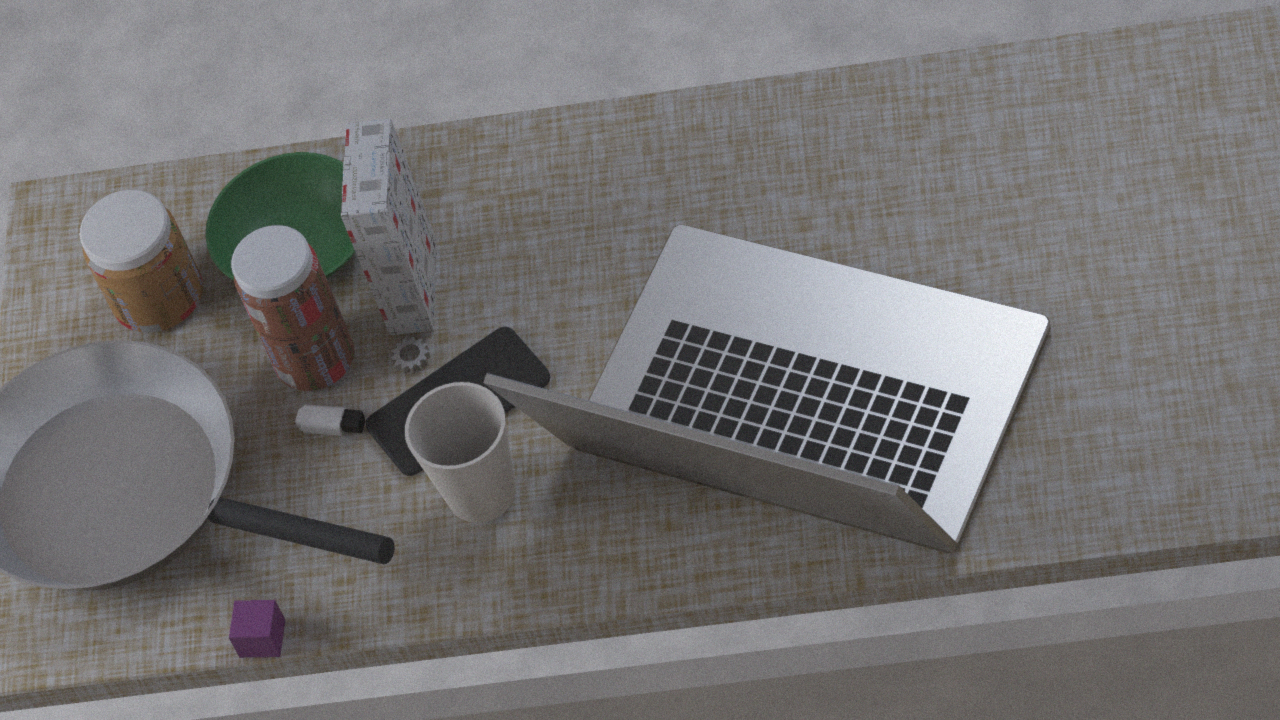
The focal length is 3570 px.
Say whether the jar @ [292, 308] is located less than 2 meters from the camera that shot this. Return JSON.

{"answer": false}

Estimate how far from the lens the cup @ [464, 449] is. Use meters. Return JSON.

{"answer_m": 2.90}

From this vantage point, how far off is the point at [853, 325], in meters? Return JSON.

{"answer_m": 2.92}

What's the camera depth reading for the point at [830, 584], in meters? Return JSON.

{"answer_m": 2.80}

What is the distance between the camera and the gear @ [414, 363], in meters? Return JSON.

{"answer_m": 2.98}

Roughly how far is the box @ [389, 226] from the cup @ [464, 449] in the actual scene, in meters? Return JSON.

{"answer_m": 0.19}

